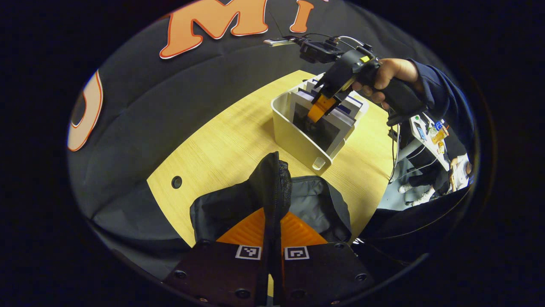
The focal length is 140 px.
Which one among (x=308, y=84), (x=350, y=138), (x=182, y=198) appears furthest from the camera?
(x=350, y=138)

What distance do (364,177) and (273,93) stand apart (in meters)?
0.603

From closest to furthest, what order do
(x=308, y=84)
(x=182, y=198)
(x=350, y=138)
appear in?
(x=308, y=84), (x=182, y=198), (x=350, y=138)

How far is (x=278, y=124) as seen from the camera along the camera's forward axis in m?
0.385

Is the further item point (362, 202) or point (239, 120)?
point (239, 120)

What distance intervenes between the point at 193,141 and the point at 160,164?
210mm

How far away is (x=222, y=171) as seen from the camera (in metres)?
0.456

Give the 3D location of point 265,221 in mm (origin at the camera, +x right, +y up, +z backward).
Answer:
(-6, -67, -105)

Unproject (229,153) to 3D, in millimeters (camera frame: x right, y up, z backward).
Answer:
(-159, -1, -489)

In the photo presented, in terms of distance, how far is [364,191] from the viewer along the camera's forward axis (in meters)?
0.398

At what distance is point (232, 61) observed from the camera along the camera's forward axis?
1.230ft

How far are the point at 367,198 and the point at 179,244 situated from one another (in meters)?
0.984

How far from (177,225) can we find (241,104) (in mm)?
660

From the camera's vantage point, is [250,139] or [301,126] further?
[250,139]

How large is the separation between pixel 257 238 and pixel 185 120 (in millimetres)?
533

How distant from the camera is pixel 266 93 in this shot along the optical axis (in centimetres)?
64.6

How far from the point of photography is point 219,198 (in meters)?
0.364

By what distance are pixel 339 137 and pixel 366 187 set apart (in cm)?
29.6

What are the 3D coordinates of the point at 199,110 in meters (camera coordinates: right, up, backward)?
(-0.287, 0.198, -0.465)

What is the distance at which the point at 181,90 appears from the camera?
32.6 cm

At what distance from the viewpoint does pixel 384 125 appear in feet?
1.787

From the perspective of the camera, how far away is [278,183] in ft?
0.418

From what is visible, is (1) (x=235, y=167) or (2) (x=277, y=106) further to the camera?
(1) (x=235, y=167)
